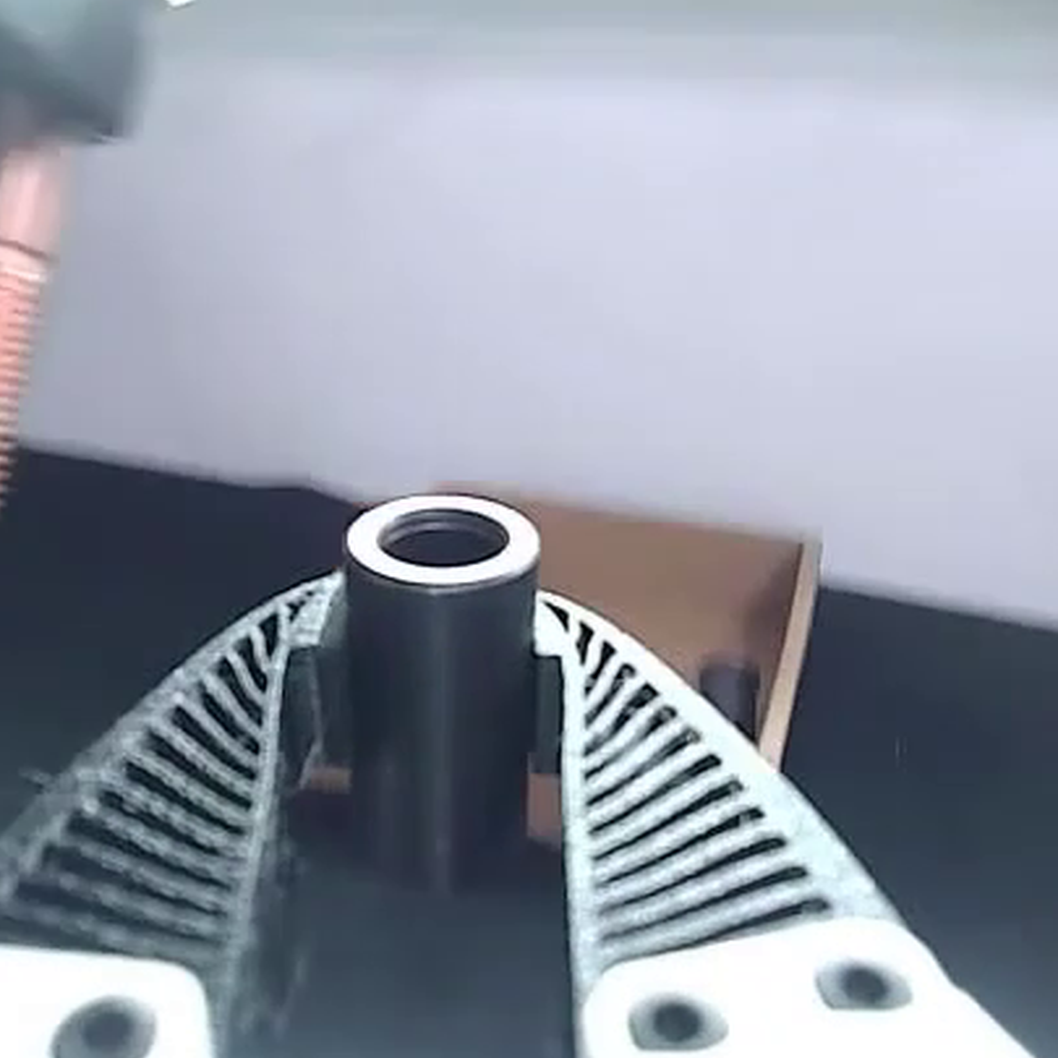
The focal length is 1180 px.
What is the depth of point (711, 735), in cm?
10.5
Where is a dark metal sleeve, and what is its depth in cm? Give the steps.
Location: (468, 732)
Edge pixels: (442, 497), (442, 886)
Apparent size = 886 - 497 = 389 px
Actual size ~ 4.2 cm
Distance from the camera = focal length * actual size / apparent size = 1180 * 4.2 / 389 = 12.7 cm
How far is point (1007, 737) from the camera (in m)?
0.42
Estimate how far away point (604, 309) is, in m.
0.50
